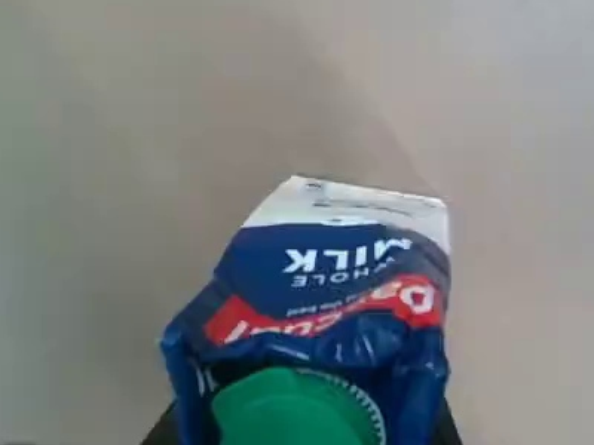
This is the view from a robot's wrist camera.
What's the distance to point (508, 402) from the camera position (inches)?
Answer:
about 11.7 inches
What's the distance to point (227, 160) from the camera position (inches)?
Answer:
about 11.3 inches
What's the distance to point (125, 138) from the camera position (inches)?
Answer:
about 11.6 inches
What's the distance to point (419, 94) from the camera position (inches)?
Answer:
about 10.3 inches
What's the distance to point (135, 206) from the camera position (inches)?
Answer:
about 12.0 inches
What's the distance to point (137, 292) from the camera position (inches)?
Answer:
about 12.5 inches
